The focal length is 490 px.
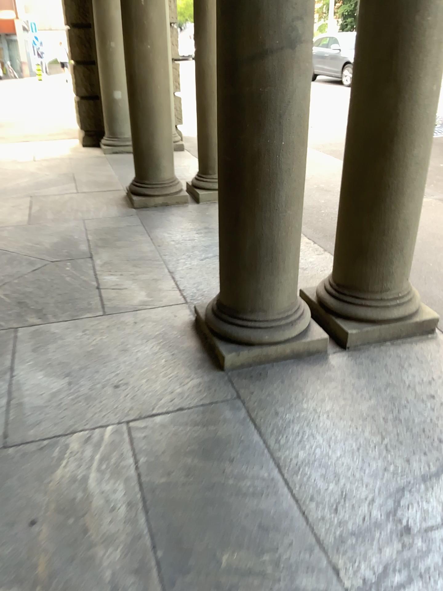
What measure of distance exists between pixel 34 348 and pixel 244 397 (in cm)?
118

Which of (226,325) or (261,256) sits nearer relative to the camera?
(261,256)

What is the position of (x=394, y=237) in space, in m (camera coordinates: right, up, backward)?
(0.89, 0.26, -2.51)

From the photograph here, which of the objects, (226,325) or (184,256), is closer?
(226,325)

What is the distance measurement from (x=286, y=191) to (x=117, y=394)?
1.20m

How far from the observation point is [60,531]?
1.63 metres

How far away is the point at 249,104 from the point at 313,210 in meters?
2.72

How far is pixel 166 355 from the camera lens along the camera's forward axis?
2572 mm

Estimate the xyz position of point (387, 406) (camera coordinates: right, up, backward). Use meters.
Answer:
(0.75, -0.52, -2.21)

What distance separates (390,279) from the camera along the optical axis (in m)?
2.60

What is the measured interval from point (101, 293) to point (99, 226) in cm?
140

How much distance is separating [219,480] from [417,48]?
1961 millimetres

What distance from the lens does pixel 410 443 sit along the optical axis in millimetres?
1999

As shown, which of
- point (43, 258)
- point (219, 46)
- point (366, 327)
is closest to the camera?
point (219, 46)

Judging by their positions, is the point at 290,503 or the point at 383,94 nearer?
the point at 290,503

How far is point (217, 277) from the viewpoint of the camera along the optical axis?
11.0 feet

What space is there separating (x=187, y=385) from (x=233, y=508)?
2.40ft

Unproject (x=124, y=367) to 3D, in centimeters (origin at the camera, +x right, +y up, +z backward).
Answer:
(-48, -39, -248)

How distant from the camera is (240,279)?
2.41m

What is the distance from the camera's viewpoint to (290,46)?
1932mm

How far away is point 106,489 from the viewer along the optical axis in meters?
1.77

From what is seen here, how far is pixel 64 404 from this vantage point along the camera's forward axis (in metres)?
2.21

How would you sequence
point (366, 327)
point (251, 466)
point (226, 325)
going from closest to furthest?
point (251, 466) < point (226, 325) < point (366, 327)
